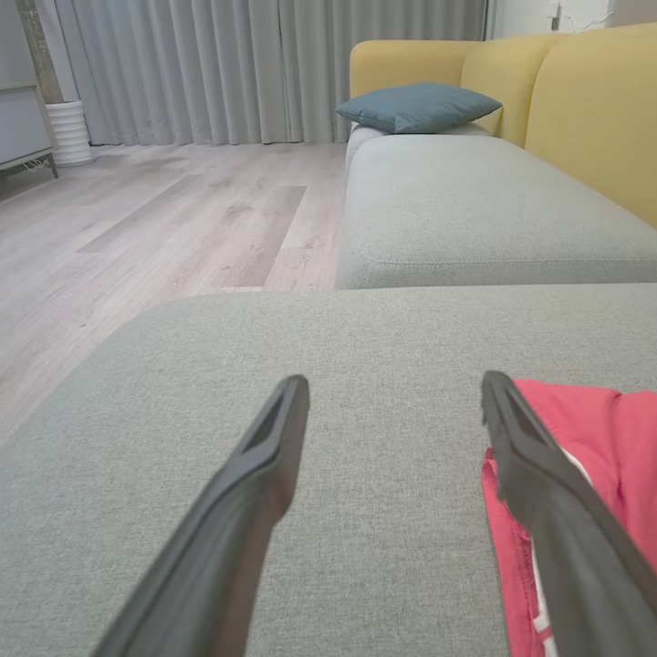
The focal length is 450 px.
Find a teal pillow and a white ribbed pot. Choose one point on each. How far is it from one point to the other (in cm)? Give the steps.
Teal pillow: pixel (415, 105), depth ≈ 162.4 cm
White ribbed pot: pixel (69, 132), depth ≈ 272.9 cm
Offset across the image ≈ 217.1 cm
Depth offset = 272.9 - 162.4 = 110.5 cm
Distance = √(offset across the image² + depth offset²) = √(217.1² + 110.5²) = 243.6 cm
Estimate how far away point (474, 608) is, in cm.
21.1
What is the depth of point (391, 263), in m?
0.67
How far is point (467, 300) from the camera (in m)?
0.47
